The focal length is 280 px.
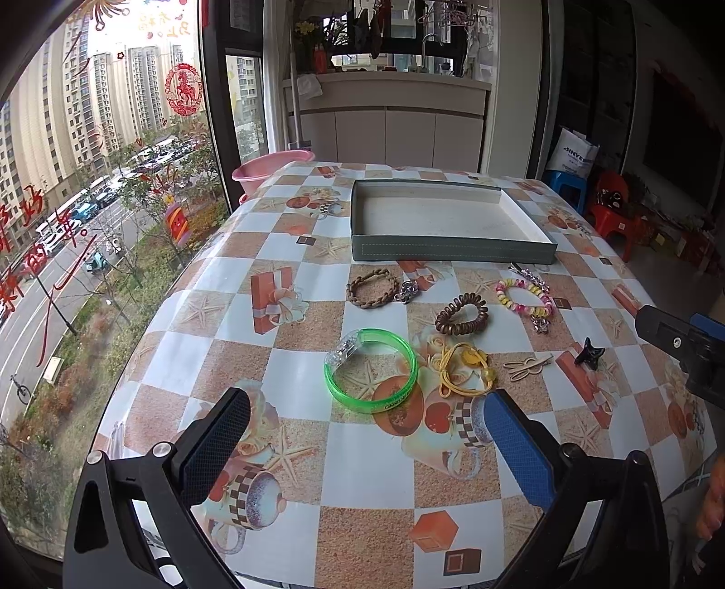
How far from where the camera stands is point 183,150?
0.80 metres

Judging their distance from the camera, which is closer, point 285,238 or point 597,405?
point 597,405

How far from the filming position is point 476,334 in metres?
0.26

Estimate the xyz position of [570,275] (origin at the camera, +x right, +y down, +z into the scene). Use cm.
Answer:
(30.0, -5.1, 32.8)

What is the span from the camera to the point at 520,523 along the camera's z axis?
13.2 cm

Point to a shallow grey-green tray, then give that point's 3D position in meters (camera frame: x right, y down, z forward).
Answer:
(453, 251), at (0.110, -0.073, 0.332)

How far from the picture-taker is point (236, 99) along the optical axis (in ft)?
3.31

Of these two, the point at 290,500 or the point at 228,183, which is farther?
the point at 228,183

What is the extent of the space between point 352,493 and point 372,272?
0.23 m

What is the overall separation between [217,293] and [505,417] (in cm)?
30.6

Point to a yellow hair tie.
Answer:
(464, 369)

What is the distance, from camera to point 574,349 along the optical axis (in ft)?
0.78

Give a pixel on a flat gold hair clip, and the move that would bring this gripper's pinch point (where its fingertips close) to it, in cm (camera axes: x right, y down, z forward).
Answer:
(528, 366), offset (15.1, 1.8, 9.5)

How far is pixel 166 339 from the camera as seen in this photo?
239 millimetres

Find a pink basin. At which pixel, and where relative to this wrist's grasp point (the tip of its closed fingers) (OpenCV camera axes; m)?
(272, 165), offset (-0.471, -0.766, 1.091)

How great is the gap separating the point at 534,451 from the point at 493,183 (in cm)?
66.5

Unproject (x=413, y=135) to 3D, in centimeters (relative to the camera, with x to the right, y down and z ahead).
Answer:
(27.7, -101.3, 137.8)

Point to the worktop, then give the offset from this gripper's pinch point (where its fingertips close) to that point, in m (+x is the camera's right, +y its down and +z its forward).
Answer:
(294, 381), offset (-0.060, 0.025, 0.095)

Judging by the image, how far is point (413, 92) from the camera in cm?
117.8

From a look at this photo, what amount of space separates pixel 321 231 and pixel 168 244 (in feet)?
2.67

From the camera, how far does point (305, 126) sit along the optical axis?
135.3 centimetres

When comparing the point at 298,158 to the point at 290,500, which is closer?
the point at 290,500

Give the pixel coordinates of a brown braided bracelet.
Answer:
(372, 287)
